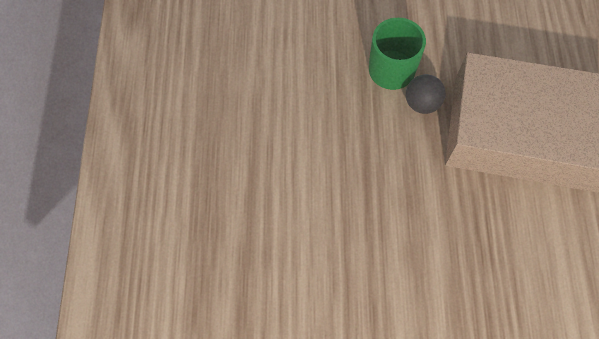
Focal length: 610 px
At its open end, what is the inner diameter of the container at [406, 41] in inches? Approximately 2 in.
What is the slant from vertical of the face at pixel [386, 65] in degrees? Approximately 1°.
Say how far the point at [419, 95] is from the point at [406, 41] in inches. Approximately 3 in.
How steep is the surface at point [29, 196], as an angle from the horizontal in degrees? Approximately 90°.
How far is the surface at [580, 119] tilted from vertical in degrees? Approximately 90°.
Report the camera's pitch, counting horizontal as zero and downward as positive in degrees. Approximately 68°.
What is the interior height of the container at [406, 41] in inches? Approximately 2 in.
